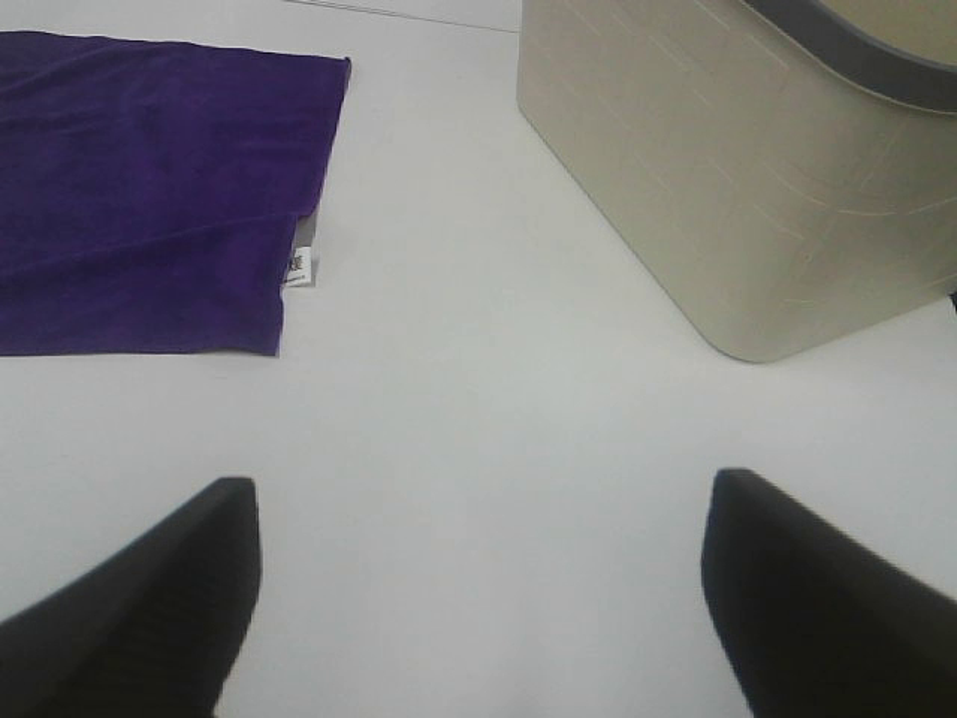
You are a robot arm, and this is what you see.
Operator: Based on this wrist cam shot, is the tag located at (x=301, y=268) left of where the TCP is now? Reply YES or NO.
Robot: YES.
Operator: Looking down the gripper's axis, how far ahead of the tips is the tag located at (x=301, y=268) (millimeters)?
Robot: 356 mm.
